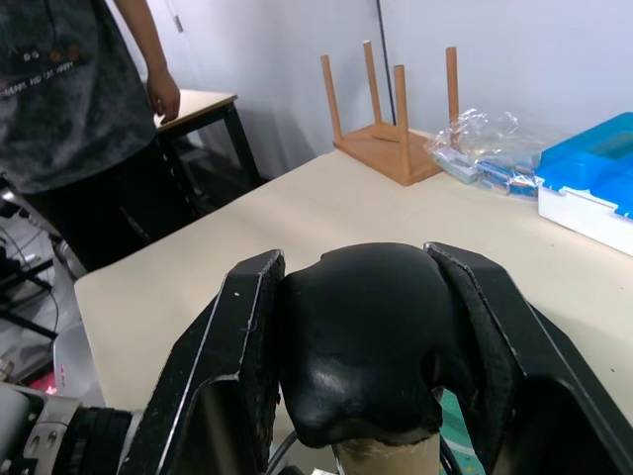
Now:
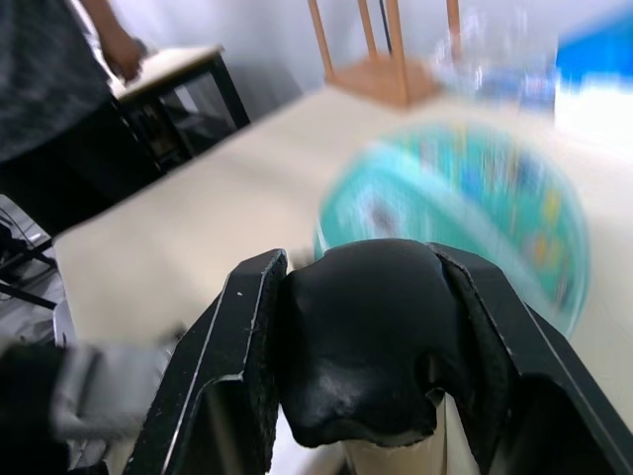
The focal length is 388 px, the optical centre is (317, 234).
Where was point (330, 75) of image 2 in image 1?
[339, 140]
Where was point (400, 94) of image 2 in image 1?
[403, 170]
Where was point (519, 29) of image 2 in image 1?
[510, 128]
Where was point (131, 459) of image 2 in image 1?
on the gripper
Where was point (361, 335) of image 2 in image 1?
on the gripper
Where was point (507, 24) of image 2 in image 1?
[500, 122]
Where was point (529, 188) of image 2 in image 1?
hidden
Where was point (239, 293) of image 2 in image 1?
on the gripper
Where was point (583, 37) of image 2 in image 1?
[561, 151]
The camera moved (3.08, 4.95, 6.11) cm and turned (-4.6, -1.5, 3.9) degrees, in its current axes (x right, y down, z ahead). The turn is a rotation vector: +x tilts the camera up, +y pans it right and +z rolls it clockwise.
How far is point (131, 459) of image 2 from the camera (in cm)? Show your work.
Same point in image 1: it moves with the camera, so can't triangulate
Estimated depth ~ 5.2 cm
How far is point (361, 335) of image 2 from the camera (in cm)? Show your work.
Same point in image 1: it moves with the camera, so can't triangulate
Estimated depth ~ 6.5 cm
